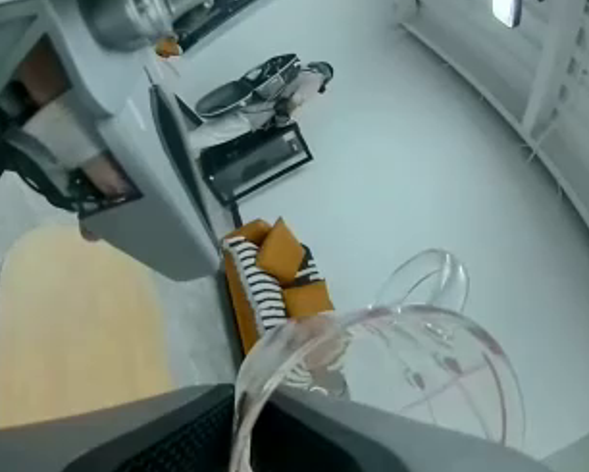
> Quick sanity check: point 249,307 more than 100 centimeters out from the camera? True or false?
true
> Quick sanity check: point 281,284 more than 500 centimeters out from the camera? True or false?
false
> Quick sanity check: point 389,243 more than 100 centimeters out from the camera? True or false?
true
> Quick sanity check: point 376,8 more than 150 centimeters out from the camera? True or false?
true
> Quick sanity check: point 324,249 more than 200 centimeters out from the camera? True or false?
true
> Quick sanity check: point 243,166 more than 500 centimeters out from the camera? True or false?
false
